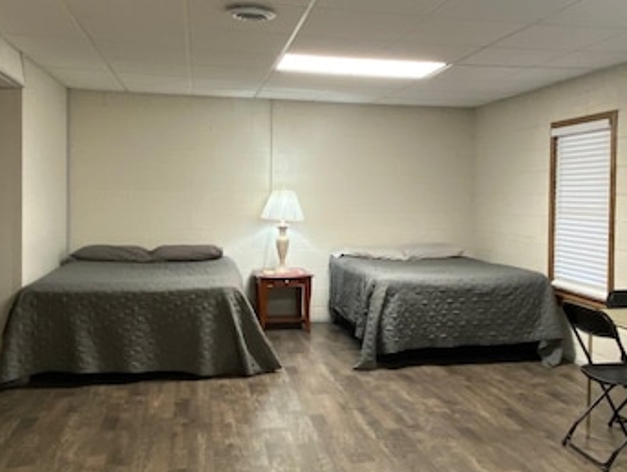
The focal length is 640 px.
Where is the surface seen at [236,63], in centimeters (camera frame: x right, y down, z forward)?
(-55, -126, 465)

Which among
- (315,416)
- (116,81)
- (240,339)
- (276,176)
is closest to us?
(315,416)

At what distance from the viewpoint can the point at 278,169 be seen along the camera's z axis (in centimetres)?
665

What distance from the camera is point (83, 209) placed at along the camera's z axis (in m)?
6.31

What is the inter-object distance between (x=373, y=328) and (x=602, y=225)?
190cm

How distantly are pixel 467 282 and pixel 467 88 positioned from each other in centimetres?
176

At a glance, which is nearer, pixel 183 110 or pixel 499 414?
pixel 499 414

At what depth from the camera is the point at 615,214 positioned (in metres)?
4.49

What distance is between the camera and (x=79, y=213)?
6.31 meters

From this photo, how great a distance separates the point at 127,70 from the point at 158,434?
283 cm

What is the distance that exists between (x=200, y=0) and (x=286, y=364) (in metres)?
2.92

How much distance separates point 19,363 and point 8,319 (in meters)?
0.34

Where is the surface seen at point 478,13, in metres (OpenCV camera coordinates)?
(0.86, -1.17, 3.25)

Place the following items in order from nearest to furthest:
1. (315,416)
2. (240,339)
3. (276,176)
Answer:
(315,416) → (240,339) → (276,176)

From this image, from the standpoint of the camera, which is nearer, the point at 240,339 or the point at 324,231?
the point at 240,339

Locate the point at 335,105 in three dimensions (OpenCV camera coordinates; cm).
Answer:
(24, -138, 668)

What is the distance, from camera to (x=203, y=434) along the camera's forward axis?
3.63m

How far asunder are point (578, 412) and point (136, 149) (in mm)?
4580

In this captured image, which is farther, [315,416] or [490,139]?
[490,139]

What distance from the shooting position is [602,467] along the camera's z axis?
3.10 meters

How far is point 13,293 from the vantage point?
4.70 meters

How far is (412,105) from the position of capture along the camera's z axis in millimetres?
6685

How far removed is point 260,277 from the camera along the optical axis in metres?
6.14
